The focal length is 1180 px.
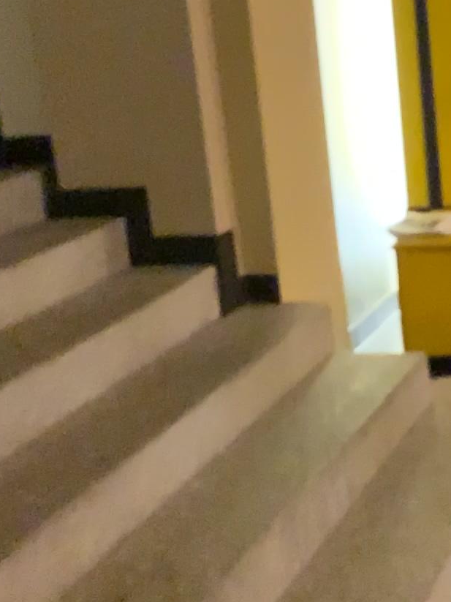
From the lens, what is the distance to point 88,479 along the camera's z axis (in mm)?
2546

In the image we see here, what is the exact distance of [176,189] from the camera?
3609mm

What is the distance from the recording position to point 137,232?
12.0ft

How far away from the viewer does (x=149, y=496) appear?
261 cm

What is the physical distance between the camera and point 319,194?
13.0ft

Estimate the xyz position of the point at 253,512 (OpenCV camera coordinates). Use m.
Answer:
(0.06, 0.46, 2.59)

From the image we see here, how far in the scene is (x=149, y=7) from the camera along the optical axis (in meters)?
3.43

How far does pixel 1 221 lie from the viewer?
3.60 m

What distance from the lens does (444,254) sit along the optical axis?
408 cm

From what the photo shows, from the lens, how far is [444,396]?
11.8ft
